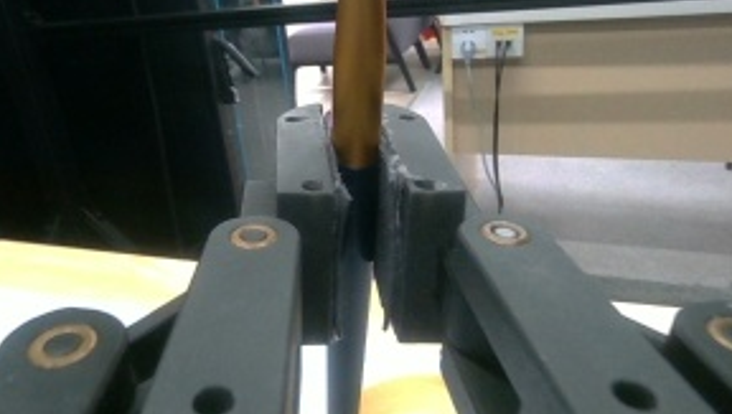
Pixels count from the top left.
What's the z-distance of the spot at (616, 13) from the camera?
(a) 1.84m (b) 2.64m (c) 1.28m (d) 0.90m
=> c
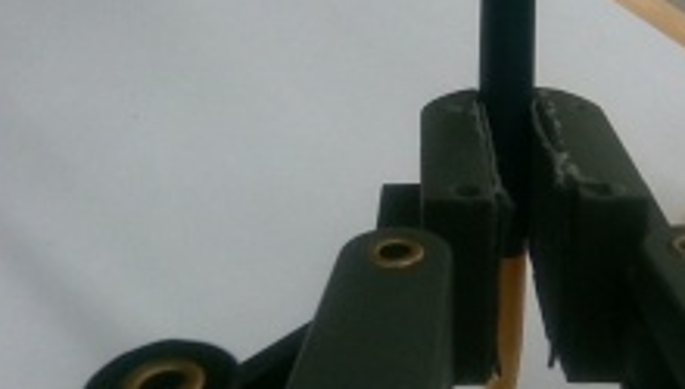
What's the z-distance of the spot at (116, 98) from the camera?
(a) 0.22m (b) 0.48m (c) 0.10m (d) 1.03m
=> a
